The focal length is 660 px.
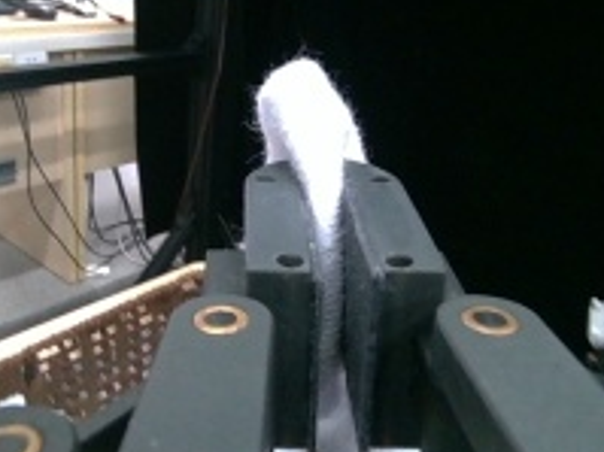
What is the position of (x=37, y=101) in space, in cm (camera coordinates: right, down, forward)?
(-68.0, -31.9, 162.7)

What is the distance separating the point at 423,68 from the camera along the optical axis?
4.636 ft

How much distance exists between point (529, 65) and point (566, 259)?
38.0cm

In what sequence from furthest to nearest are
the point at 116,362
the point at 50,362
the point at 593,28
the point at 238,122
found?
the point at 238,122 > the point at 593,28 > the point at 116,362 > the point at 50,362

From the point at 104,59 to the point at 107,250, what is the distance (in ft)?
2.550

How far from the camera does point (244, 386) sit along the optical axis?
0.061 meters

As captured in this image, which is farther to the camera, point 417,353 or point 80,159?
point 80,159

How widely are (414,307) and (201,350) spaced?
0.092 ft

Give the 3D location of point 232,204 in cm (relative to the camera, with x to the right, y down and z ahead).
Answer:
(-19.2, -5.9, 177.9)

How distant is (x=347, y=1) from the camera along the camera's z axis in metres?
1.499

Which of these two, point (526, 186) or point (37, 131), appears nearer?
point (526, 186)

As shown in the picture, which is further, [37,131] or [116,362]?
[37,131]

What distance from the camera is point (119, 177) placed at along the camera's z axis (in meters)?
1.990

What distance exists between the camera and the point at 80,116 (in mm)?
1737

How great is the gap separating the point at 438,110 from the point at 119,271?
1.074 metres

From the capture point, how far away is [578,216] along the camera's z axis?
4.209 feet

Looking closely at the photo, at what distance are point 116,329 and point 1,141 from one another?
1.314 m

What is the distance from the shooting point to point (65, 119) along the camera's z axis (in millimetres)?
1708

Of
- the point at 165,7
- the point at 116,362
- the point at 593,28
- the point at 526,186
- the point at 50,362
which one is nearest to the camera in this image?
the point at 50,362

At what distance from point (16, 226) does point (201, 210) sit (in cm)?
69.9

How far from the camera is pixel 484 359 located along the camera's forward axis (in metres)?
0.067

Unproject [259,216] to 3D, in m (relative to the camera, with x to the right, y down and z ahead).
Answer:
(-0.006, -0.001, 0.093)

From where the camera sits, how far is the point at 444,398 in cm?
7.7
